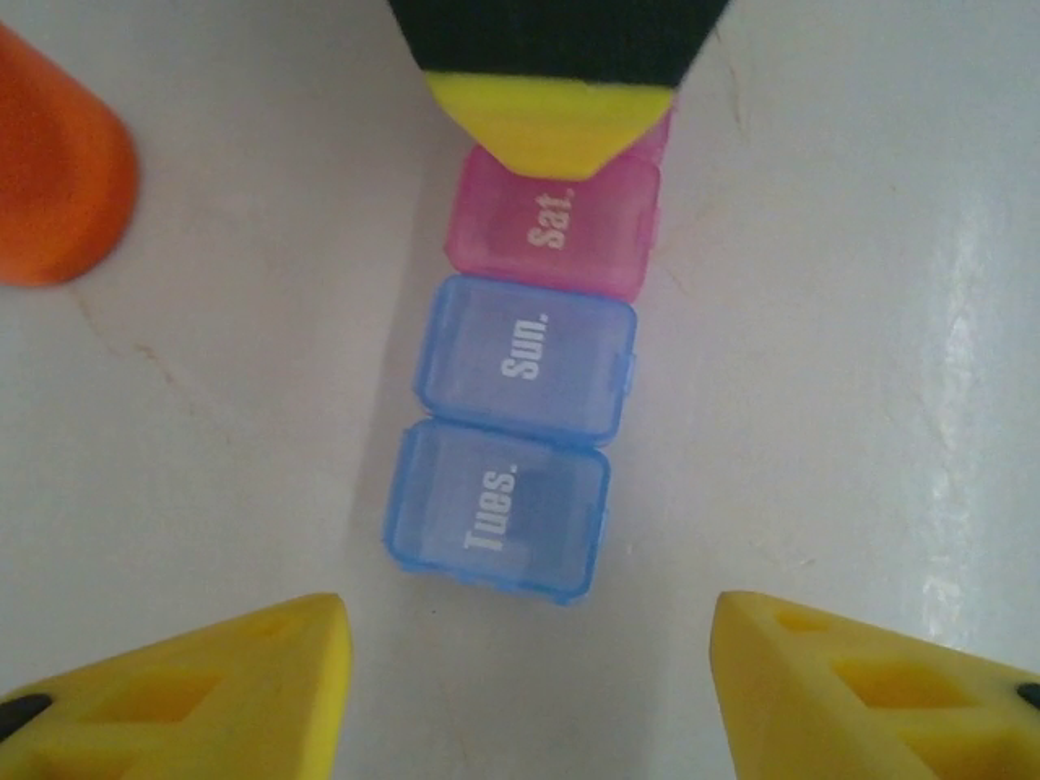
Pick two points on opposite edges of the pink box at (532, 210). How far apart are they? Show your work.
True size ≈ 3.9 cm
Opposite edges: (457, 198), (654, 232)
Size in the image = √((654 − 457)² + (232 − 198)²) = 200 px
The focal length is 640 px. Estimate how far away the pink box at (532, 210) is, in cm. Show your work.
Depth = focal length × true size / size in the image = 640 × 3.9 / 200 = 12.5 cm
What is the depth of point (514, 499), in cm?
11.6
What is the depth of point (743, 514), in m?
0.134
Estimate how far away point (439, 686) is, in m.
0.134
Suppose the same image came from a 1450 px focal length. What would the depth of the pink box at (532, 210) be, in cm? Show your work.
Depth = focal length × true size / size in the image = 1450 × 3.9 / 200 = 28.3 cm
